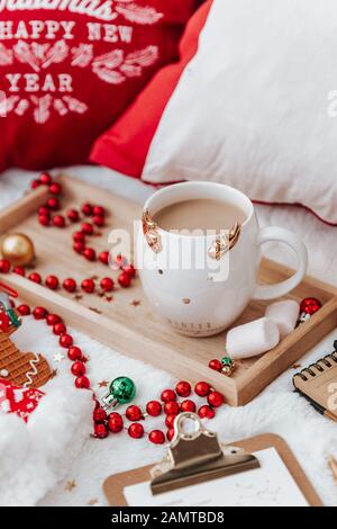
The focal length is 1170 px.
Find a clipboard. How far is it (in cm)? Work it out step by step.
Pixel: (245, 446)
Edges: (106, 480), (297, 462)
Apparent size = sqrt((297 - 106)**2 + (480 - 462)**2) = 192 px
Real size ~ 14.0 cm
Distance from the camera = focal length * real size / apparent size = 1170 * 14.0 / 192 = 85.3 cm
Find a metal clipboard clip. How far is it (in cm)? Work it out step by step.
Pixel: (197, 457)
Edges: (152, 469), (254, 456)
Apparent size = sqrt((254 - 152)**2 + (469 - 456)**2) = 103 px
Real size ~ 7.5 cm
Distance from the camera = focal length * real size / apparent size = 1170 * 7.5 / 103 = 85.2 cm
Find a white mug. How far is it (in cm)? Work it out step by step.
Pixel: (205, 284)
Edges: (139, 263), (306, 261)
Apparent size = sqrt((306 - 139)**2 + (263 - 261)**2) = 167 px
Real size ~ 13.2 cm
Distance from the camera = focal length * real size / apparent size = 1170 * 13.2 / 167 = 92.5 cm
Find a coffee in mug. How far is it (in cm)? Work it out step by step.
Pixel: (199, 215)
Edges: (153, 217), (244, 214)
Apparent size = sqrt((244 - 153)**2 + (217 - 214)**2) = 91 px
Real size ~ 7.4 cm
Distance from the camera = focal length * real size / apparent size = 1170 * 7.4 / 91 = 95.1 cm
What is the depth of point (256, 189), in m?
1.05
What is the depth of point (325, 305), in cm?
98.3
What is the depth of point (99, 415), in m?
0.90
